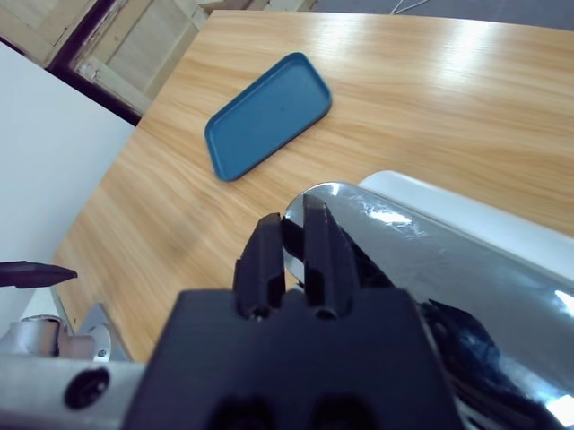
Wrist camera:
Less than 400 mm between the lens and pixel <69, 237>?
no
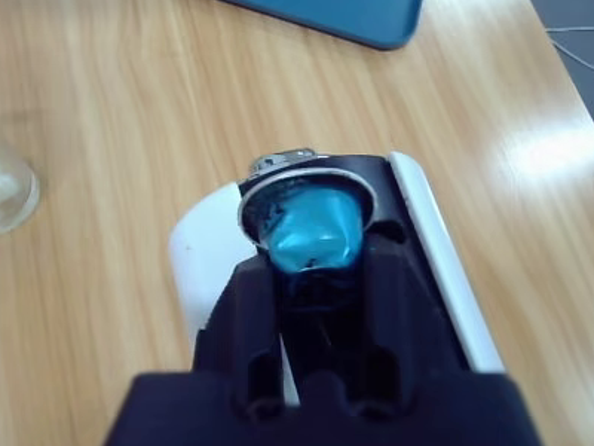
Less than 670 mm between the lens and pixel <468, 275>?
yes
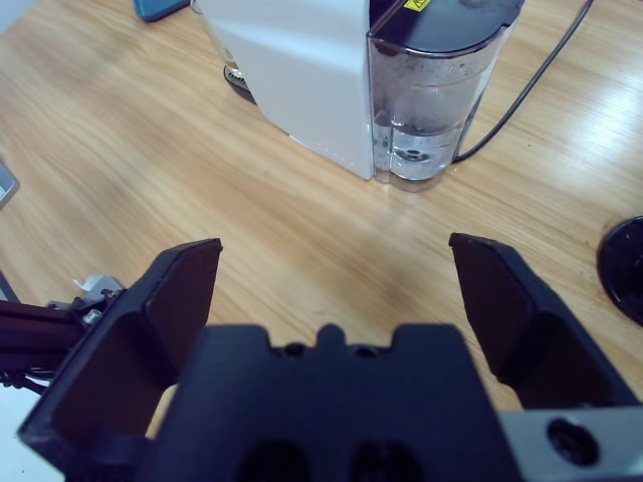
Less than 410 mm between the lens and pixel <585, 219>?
yes
